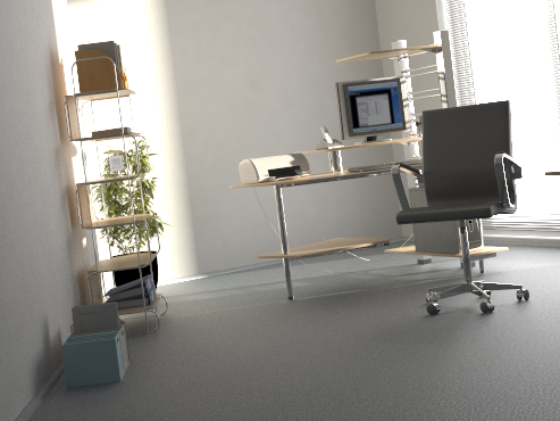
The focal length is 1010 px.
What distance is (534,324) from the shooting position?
4.72m

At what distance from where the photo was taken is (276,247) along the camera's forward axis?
26.8 feet

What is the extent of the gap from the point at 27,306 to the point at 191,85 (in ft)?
12.2

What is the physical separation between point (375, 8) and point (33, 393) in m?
5.36

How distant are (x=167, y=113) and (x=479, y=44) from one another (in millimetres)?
2467

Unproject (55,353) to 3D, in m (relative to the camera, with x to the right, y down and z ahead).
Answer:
(-1.08, 0.69, 4.82)

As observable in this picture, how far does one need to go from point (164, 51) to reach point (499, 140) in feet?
10.3

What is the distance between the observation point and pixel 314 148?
833 cm

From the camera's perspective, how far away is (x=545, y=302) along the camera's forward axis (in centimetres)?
524

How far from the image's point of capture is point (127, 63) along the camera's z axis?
24.7 ft

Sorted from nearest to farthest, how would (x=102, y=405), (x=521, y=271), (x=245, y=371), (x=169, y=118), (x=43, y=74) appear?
(x=102, y=405), (x=245, y=371), (x=43, y=74), (x=521, y=271), (x=169, y=118)

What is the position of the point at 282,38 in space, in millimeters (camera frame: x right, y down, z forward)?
(17, -1404, 8185)

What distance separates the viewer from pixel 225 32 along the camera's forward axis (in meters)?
7.93

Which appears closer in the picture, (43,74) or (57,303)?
(57,303)

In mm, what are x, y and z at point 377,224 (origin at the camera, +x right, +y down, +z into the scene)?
(826, 118, 8640)

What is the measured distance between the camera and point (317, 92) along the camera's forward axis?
8344mm

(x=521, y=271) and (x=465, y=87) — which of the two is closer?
(x=521, y=271)

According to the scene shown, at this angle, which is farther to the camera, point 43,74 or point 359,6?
point 359,6

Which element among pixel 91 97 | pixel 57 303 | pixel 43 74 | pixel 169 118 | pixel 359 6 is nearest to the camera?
pixel 57 303

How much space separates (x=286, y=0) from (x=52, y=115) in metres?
3.24

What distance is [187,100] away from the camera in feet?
25.5

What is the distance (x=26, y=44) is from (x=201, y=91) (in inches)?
115

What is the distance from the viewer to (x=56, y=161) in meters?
5.44
